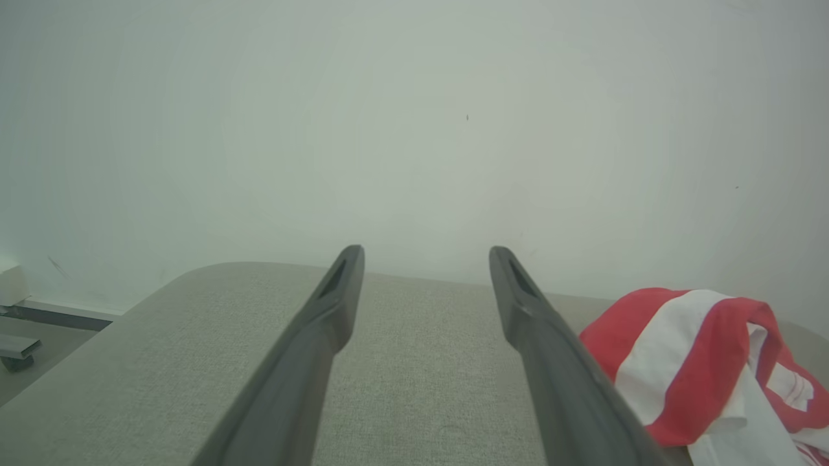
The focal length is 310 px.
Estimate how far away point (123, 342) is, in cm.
30.8
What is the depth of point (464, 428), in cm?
25.5
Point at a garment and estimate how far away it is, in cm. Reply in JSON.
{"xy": [675, 342], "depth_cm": 23.8}
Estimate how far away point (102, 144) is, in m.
0.583
